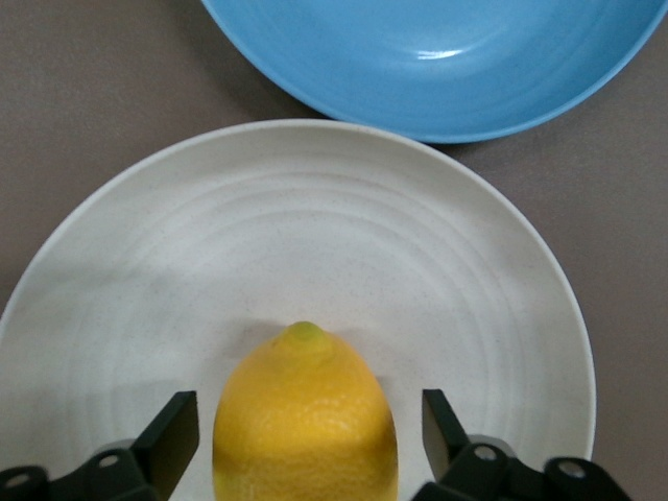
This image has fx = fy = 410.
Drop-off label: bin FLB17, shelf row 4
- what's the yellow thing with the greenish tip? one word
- Lemon
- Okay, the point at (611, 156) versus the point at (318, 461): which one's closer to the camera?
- Pretty sure it's the point at (318, 461).
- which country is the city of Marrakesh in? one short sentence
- Marrakesh is in Morocco.
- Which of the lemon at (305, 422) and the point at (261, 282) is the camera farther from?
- I think the point at (261, 282).
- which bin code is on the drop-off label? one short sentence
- The bin code is FLB17.
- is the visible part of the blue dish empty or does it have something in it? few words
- Empty in the visible part
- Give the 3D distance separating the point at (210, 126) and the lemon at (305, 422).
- Looks like 4.7 inches.
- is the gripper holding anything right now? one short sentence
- It doesn't appear to be holding anything, as there's a visible gap between each black finger and the yellow item.
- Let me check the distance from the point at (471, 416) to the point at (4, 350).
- 7.0 inches
